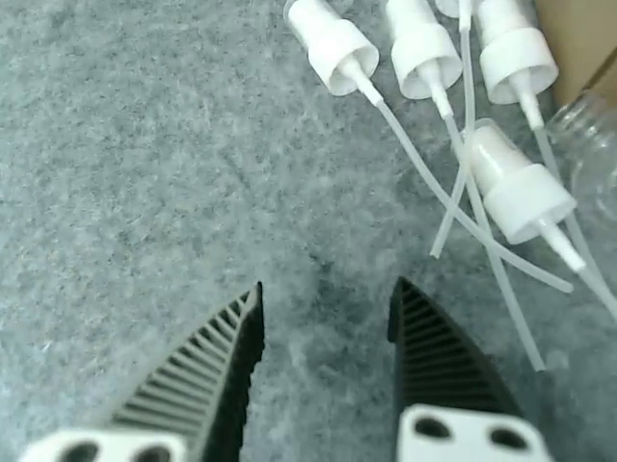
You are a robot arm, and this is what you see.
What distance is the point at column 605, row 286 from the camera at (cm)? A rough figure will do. 14
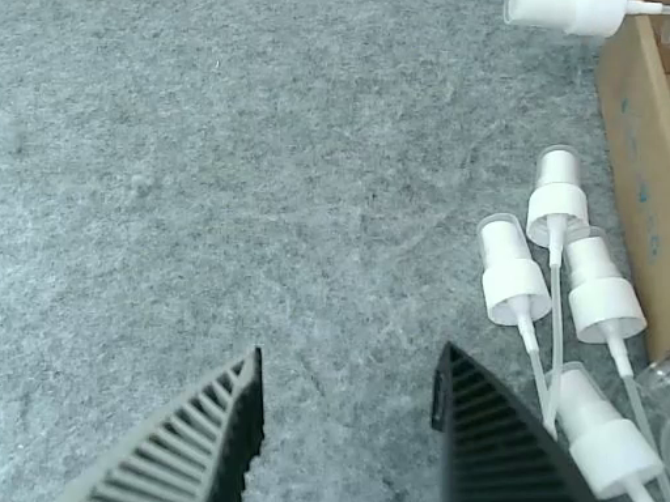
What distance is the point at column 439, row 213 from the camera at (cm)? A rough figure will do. 23
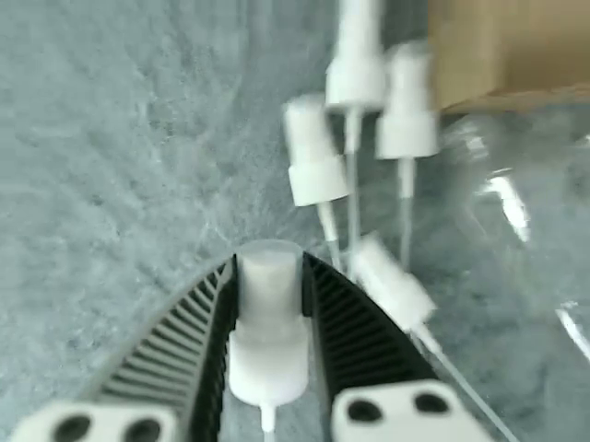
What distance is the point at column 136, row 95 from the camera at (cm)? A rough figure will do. 16
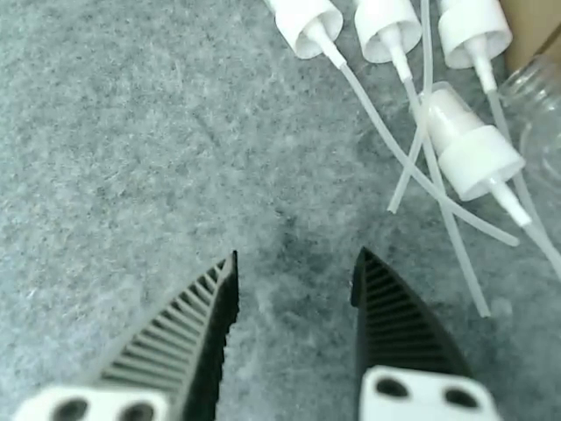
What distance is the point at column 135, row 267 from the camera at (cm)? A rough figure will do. 16
